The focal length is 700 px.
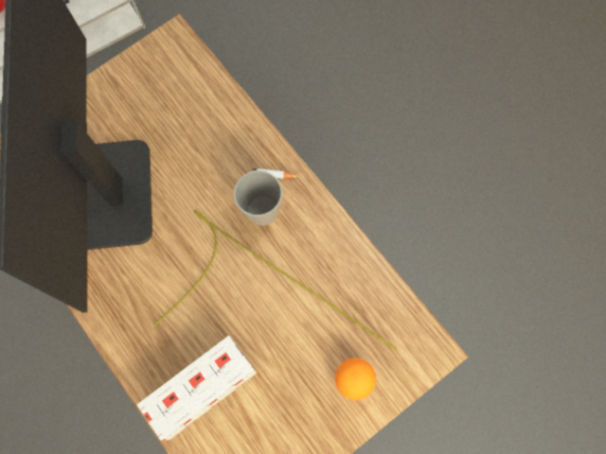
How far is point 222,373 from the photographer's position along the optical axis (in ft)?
3.984

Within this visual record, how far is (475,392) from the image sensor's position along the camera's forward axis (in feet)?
6.965

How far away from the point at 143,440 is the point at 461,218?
121.7cm

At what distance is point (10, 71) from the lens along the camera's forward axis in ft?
3.128

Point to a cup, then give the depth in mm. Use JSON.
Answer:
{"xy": [258, 197], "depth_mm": 1378}

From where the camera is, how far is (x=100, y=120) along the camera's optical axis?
1442mm

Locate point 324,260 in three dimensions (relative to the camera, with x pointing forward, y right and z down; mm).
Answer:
(1341, 41, 64)

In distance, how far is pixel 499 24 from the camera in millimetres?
2489

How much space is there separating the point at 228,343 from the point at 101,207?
1.274 feet

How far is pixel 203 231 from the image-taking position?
136.6 centimetres

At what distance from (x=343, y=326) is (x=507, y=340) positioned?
1.042m

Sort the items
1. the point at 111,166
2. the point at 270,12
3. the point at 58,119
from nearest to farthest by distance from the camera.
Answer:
the point at 58,119 < the point at 111,166 < the point at 270,12

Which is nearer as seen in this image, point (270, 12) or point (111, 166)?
point (111, 166)

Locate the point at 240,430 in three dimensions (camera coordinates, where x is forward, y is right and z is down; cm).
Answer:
(125.5, -11.3, 36.6)

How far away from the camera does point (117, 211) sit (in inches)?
54.04

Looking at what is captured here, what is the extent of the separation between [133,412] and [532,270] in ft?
4.341

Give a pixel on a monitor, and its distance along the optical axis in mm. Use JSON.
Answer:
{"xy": [60, 161], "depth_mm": 1115}

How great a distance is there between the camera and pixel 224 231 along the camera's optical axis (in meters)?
1.365

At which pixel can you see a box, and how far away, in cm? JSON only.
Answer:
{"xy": [196, 389], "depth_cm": 120.8}

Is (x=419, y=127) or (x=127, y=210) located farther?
(x=419, y=127)
